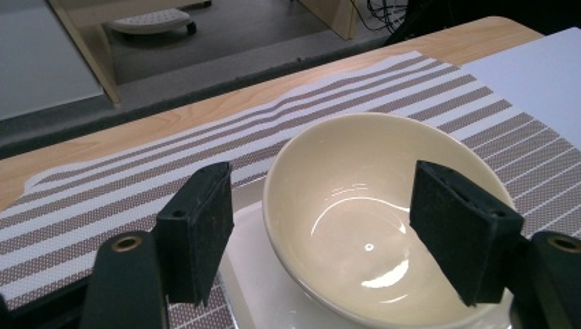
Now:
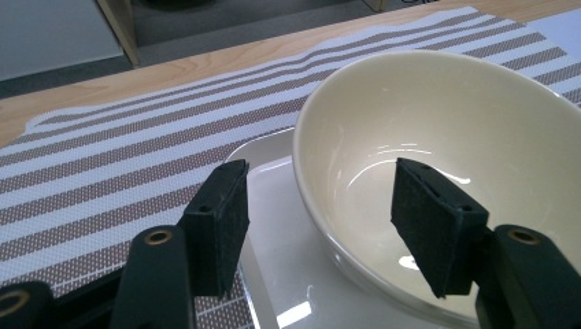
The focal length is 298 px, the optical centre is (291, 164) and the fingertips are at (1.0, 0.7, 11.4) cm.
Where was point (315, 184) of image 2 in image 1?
[284, 231]
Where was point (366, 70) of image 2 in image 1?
[330, 126]
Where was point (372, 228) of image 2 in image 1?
[336, 257]
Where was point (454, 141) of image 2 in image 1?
[396, 180]
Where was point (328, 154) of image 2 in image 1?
[293, 200]
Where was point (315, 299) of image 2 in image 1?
[295, 322]
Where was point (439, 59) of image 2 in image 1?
[385, 118]
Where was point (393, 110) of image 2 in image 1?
[345, 158]
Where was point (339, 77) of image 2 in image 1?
[308, 132]
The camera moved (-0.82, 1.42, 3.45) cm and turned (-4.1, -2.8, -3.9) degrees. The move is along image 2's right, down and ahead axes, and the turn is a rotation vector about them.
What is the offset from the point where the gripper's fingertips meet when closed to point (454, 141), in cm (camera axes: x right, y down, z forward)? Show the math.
Same point in image 1: (396, 180)
Lens distortion: small
With the camera's turn undone = (396, 180) rotated by (4.1, 2.8, 3.9) degrees = (412, 166)
Shift in x = 412 - 454 = -42 px
Pixels from centre = 412 - 291 = 121 px
Depth = (focal length * move right - pixels from centre * move ahead) / shift = (298 * (-0.82) - 121 * 3.45) / (-42) = (-244.36 - 417.45) / (-42) = -661.81 / (-42) = 15.8 cm
Right of the camera = (x - centre x) * depth / focal length = (454 - 291) * 15.8 / 298 = 8.6 cm
Down from the camera = (y - centre y) * depth / focal length = (141 - 164) * 15.8 / 298 = -1.2 cm
Offset = (right, down, depth) - fingertips = (8.6, -1.2, 15.8) - (1.0, 0.7, 11.4) = (7.6, -1.9, 4.4) cm
Between the fingers? no
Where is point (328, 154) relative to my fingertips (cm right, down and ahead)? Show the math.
Same point in image 1: (293, 200)
Lens distortion: small
With the camera's turn undone = (293, 200) rotated by (4.1, 2.8, 3.9) degrees = (306, 179)
Shift in y = 179 - 154 = 25 px
Pixels from centre = 179 - 164 = 15 px
Depth = (focal length * move down - pixels from centre * move ahead) / shift = (298 * 1.42 - 15 * 3.45) / 25 = (423.16 - 51.75) / 25 = 371.41 / 25 = 14.9 cm
Right of the camera = (x - centre x) * depth / focal length = (328 - 291) * 14.9 / 298 = 1.9 cm
Down from the camera = (y - centre y) * depth / focal length = (154 - 164) * 14.9 / 298 = -0.5 cm
Offset = (right, down, depth) - fingertips = (1.9, -0.5, 14.9) - (1.0, 0.7, 11.4) = (0.9, -1.2, 3.5) cm
Between the fingers? no
